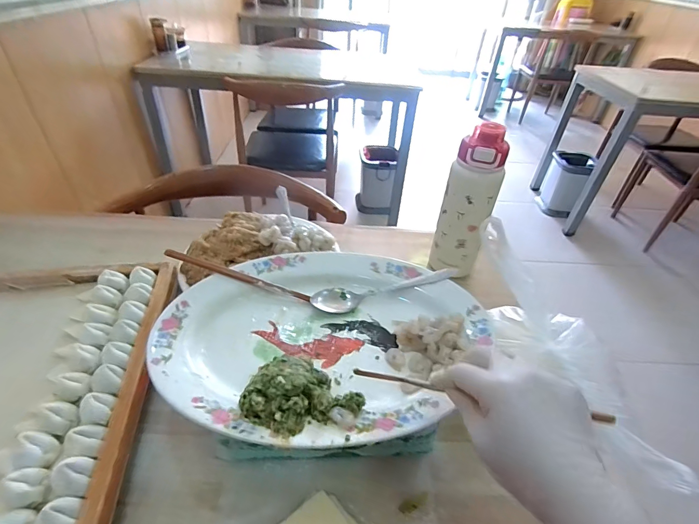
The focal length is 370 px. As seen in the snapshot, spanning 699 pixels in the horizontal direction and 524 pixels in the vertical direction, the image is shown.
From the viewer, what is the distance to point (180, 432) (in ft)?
1.352

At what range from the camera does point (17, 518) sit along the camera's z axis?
0.315 metres

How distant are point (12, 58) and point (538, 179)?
258.2cm

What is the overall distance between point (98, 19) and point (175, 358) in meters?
1.580

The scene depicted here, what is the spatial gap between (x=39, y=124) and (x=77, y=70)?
27.9cm

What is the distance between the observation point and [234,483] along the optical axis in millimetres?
370

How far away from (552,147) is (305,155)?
4.887 feet

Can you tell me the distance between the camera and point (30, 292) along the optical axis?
53.4 cm

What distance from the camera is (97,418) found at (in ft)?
1.245

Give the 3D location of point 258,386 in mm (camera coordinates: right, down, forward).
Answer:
(-80, 109, 326)

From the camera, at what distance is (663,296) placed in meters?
1.728

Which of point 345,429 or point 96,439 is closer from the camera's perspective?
point 345,429

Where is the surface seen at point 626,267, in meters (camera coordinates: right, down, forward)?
(1.377, 0.027, 1.854)

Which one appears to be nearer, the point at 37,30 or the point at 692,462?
the point at 37,30

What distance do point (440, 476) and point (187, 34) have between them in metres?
2.598

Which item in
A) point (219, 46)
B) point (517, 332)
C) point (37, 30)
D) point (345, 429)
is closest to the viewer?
point (345, 429)

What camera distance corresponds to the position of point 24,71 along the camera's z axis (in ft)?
3.582

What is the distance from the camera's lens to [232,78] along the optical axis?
1578 mm

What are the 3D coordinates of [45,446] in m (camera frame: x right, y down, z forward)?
(-0.295, 0.179, 0.362)

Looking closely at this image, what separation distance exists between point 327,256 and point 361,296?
2.78 inches

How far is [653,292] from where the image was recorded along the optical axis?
5.789ft

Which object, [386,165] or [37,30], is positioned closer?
[37,30]

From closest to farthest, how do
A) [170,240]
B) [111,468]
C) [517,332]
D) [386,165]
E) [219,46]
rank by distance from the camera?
[111,468] → [517,332] → [170,240] → [386,165] → [219,46]
